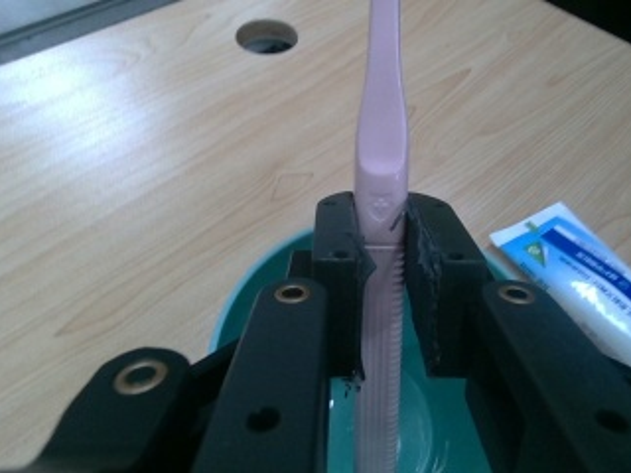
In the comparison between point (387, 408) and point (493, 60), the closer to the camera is point (387, 408).
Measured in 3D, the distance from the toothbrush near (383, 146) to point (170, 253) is 173 mm.
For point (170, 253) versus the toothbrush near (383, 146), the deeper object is point (170, 253).
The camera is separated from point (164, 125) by 287 mm.
